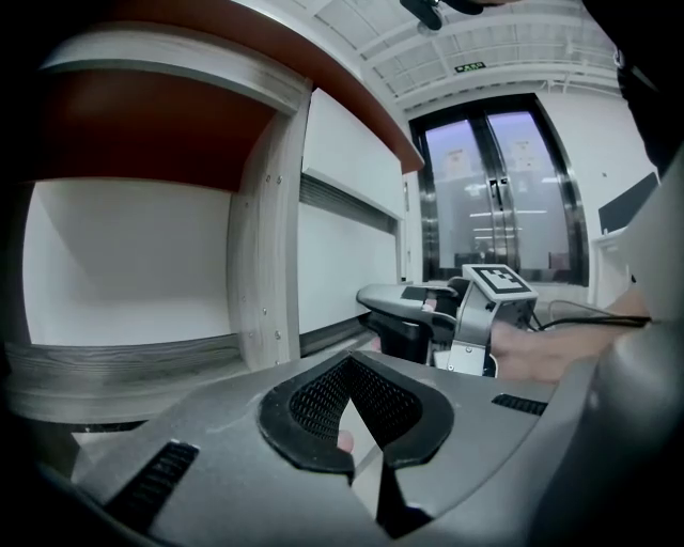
Operator: What distance is there between point (359,146) and point (384,159) (inches)? Tell me briefly.
Robot: About 2.5 in apart.
Operator: Which of point (291,186) and point (439,214) is at the front, depth-wise? Tell me briefly.
Robot: Point (291,186), by the look of it.
Operator: Does point (375,157) or point (320,402) sit farther from the camera? Tell me briefly.
Robot: Looks like point (375,157).
Operator: i need the depth for point (384,159)
[inches] Tell me briefly.
Robot: 8.5 in or so.
Operator: Determine the distance from point (259,291) to point (320,402). [inches] Tell me briefly.
Robot: Roughly 5.6 in in a straight line.
Operator: Measure how far point (375,157) and point (291,186) are from each other. [inches] Tell me briefly.
Robot: Around 5.8 in, point to point.
